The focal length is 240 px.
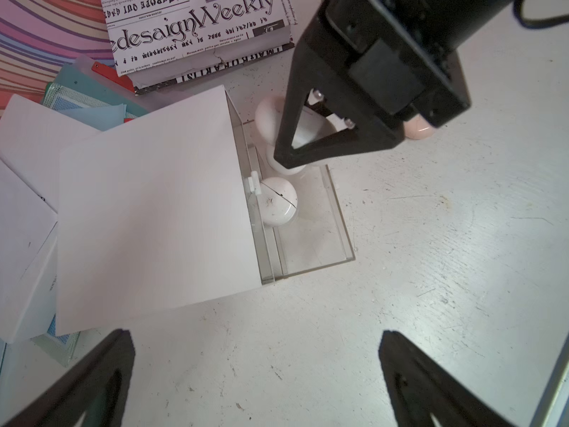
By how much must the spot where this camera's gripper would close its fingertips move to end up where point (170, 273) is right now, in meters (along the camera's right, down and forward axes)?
(-0.076, -0.008, 0.073)

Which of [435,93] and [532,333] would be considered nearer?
[435,93]

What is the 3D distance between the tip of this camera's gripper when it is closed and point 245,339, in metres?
0.218

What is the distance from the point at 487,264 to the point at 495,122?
0.519ft

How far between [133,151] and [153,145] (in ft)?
0.066

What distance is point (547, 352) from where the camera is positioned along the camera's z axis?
253 millimetres

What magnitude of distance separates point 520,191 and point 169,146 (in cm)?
36.8

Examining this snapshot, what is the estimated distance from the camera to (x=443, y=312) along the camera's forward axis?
270 millimetres

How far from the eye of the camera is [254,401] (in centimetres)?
27.4

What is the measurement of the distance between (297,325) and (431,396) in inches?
8.88

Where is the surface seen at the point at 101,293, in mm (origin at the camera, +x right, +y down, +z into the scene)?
(-141, 58, 174)

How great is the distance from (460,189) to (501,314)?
12.8 centimetres

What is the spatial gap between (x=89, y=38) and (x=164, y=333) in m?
0.473

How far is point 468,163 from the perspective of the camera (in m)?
0.297

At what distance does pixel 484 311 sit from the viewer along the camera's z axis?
26.6cm

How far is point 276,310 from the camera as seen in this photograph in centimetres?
29.1

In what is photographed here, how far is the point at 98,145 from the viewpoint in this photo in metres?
0.202

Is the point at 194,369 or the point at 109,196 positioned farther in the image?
the point at 194,369

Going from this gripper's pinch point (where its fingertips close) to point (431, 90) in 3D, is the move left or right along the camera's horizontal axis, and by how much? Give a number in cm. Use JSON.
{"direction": "right", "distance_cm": 7.0}

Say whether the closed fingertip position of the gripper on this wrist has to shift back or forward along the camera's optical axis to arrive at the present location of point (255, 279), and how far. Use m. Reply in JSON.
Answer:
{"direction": "forward", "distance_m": 0.063}

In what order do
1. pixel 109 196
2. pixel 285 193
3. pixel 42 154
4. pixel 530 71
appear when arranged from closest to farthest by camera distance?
pixel 109 196 → pixel 285 193 → pixel 42 154 → pixel 530 71

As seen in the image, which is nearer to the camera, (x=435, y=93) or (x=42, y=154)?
(x=435, y=93)

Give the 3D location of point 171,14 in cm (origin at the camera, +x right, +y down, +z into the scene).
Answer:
(-15.7, -25.6, 31.1)

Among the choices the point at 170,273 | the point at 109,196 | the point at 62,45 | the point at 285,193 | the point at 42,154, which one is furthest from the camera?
the point at 62,45

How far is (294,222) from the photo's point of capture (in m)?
0.310

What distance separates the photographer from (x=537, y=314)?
0.853 feet

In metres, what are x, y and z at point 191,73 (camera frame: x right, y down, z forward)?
(-0.141, -0.197, 0.345)
